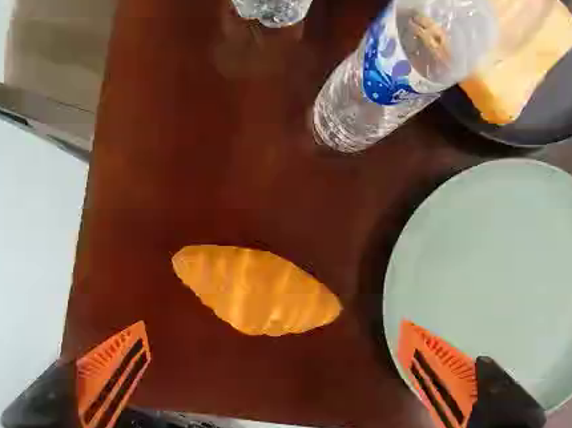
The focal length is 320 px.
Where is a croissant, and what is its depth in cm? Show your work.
Position in the image: (256, 293)
Opposite edges: (189, 246), (314, 329)
Size in the image = √((314 - 189)² + (329 - 246)²) = 150 px
Physical size ≈ 12.2 cm
Distance from the camera = focal length · physical size / size in the image = 320 · 12.2 / 150 = 26.0 cm
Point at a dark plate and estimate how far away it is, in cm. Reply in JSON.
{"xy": [562, 122], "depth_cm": 30.0}
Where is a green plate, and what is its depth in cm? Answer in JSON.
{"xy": [503, 285], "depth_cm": 30.8}
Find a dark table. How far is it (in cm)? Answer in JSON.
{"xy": [273, 390], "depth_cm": 29.3}
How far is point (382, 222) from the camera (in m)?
0.292
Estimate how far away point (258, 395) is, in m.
0.291
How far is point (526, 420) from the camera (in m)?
0.106
